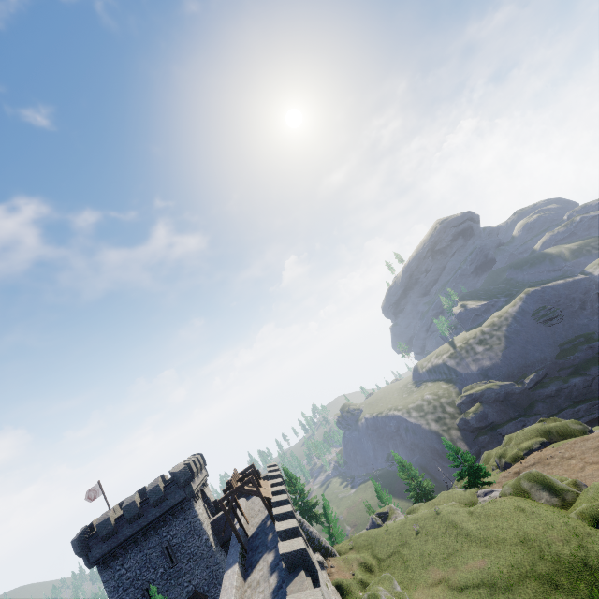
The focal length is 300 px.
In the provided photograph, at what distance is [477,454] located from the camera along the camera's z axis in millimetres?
76750

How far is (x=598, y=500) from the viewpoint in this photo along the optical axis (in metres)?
24.6

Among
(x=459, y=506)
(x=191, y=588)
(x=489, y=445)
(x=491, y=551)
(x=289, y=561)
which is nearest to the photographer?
(x=289, y=561)

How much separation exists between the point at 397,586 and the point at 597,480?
92.0 ft

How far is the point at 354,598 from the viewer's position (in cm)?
2762

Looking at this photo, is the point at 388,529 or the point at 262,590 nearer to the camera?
the point at 262,590

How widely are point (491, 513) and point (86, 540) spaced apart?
39994mm

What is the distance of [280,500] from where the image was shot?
23422mm

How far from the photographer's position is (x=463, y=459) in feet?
139

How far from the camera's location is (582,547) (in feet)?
72.0

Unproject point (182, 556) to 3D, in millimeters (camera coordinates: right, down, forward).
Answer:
(-11775, 25962, 30266)

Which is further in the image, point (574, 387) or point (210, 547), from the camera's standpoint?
point (574, 387)

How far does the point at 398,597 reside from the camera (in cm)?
2534

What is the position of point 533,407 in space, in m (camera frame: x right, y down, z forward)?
(60.18, 27.86, 77.19)

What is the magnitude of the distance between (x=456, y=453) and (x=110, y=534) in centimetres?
4341

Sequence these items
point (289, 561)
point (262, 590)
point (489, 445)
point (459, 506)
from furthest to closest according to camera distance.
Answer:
point (489, 445) → point (459, 506) → point (262, 590) → point (289, 561)

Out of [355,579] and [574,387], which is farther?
[574,387]

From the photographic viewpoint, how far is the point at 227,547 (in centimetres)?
3306

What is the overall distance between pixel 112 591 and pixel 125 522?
571cm

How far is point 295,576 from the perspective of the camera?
46.9 feet

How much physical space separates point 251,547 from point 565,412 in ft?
281

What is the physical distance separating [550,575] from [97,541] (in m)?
39.0

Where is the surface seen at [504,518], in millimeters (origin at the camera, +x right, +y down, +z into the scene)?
(19300, 20713, 28266)
